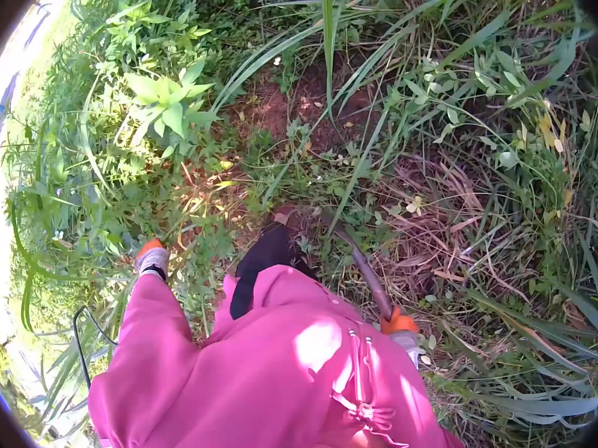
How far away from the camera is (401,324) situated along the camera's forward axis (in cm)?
49.9

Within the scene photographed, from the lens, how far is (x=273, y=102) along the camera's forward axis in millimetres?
1044

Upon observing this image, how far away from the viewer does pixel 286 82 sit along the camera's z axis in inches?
33.05

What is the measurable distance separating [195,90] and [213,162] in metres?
0.41

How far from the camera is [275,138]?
3.621ft

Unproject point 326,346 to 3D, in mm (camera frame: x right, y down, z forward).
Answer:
(27, 123, 207)

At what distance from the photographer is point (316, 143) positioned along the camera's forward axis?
3.759ft

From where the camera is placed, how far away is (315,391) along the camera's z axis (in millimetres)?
155

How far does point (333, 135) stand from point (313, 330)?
1055 mm

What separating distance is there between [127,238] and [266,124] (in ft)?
2.84

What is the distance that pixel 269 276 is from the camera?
43.7 centimetres

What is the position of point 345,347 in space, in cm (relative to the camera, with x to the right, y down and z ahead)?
(4.7, 12.8, 20.9)

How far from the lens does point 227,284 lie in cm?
40.6

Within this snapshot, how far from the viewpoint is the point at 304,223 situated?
1157 millimetres

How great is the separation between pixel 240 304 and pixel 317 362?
0.687 ft

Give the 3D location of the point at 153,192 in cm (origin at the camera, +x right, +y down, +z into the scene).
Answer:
(-50.7, -10.9, 67.7)
